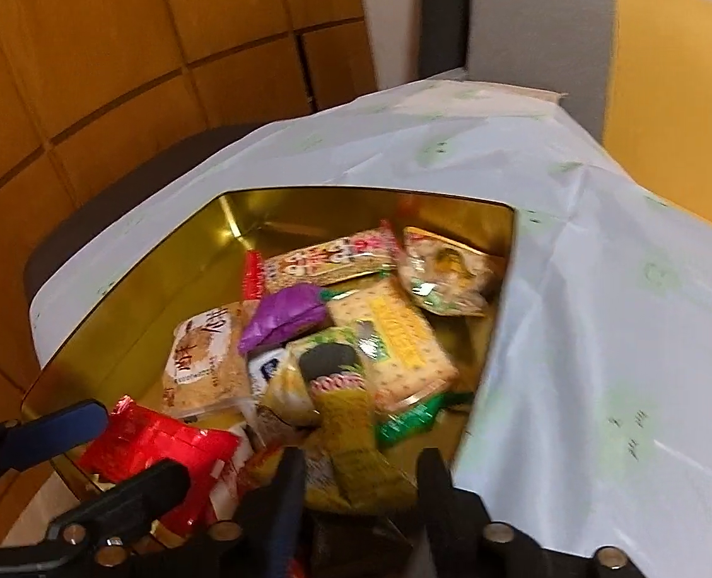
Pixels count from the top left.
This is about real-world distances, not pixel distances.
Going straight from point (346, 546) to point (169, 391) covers 14.9 centimetres.
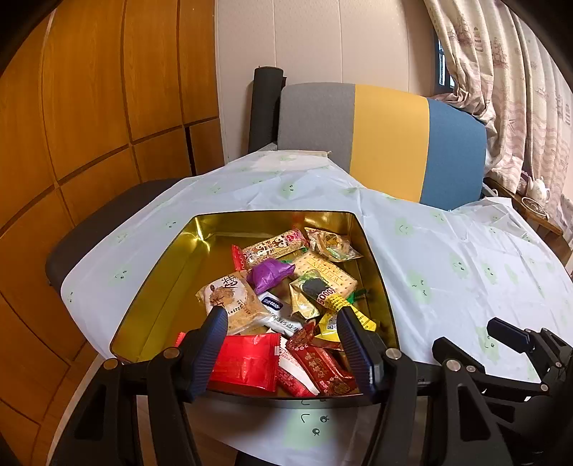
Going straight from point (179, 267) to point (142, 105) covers 87.6 centimetres.
